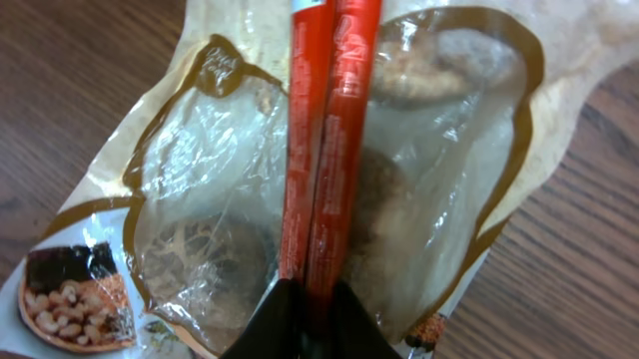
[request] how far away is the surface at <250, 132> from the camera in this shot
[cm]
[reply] 12.5 cm
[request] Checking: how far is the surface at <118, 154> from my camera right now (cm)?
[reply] 13.7 cm
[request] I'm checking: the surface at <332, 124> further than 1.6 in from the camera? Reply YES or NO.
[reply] YES
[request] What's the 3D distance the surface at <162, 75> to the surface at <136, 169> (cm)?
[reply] 4.3 cm
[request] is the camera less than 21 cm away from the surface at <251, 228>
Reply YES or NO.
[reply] YES
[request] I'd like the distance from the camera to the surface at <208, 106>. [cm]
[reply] 13.0 cm
